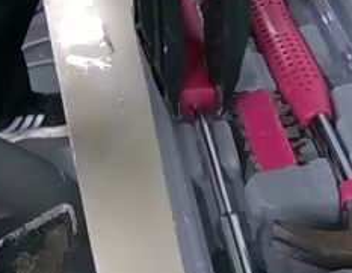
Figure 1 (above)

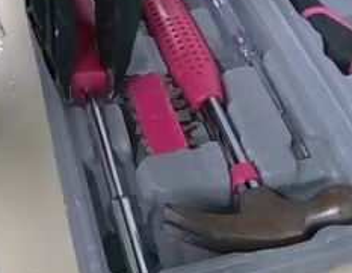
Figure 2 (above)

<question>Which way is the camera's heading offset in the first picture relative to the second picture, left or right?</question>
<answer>left</answer>
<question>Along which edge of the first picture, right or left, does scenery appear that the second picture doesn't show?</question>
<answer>left</answer>
